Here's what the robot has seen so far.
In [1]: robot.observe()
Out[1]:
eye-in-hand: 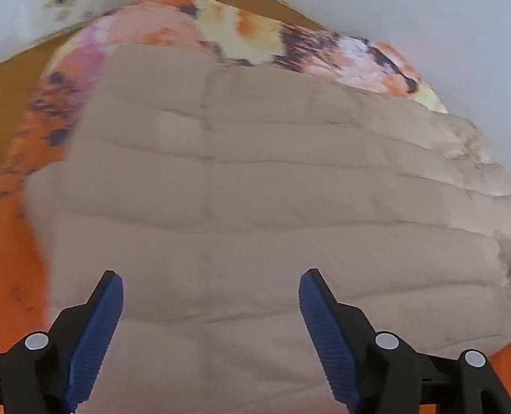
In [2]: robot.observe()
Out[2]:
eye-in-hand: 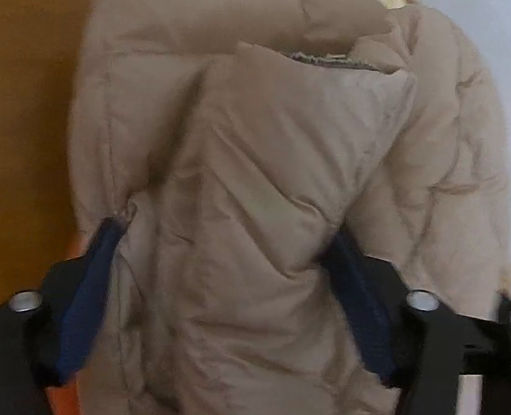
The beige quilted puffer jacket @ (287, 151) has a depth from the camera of nine centimetres.
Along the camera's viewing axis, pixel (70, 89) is fifteen centimetres out.
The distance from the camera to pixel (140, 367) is ten centimetres.
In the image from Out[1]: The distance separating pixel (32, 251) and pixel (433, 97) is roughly fifty-one centimetres.
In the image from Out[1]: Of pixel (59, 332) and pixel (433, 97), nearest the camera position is pixel (59, 332).
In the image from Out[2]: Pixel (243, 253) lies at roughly nine centimetres from the camera.
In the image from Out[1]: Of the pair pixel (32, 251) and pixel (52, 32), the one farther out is pixel (52, 32).
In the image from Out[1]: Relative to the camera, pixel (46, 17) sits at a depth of twenty-six centimetres.
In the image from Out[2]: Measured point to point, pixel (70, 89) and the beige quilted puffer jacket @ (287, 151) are eleven centimetres apart.
